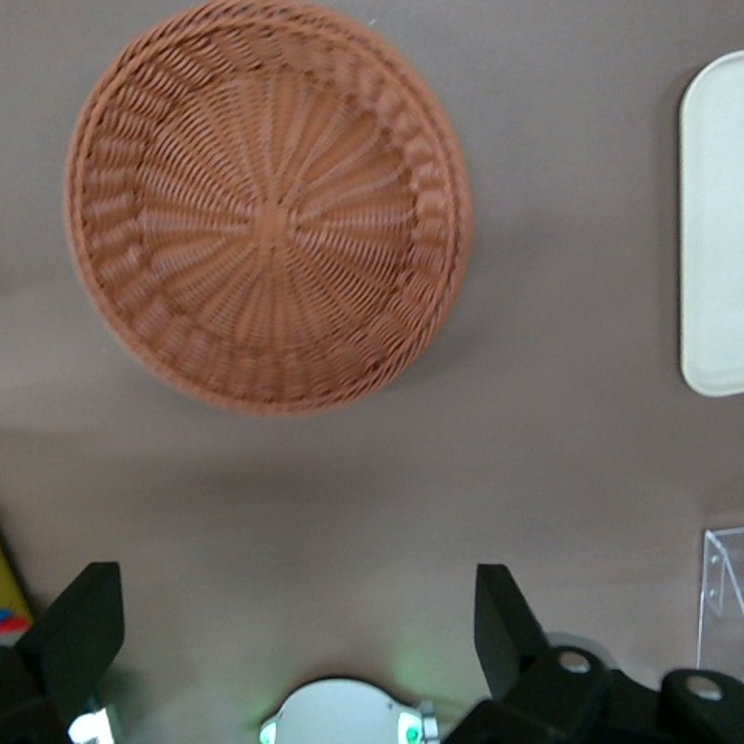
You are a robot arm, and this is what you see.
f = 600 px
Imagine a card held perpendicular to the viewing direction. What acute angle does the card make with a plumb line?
68 deg
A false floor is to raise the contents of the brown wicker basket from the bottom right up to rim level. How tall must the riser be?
4.7 cm
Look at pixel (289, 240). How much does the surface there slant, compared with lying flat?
1 deg
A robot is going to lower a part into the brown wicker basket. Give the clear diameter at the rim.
27.4 cm
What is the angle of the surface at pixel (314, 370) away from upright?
38 deg
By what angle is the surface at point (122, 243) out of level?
54 deg
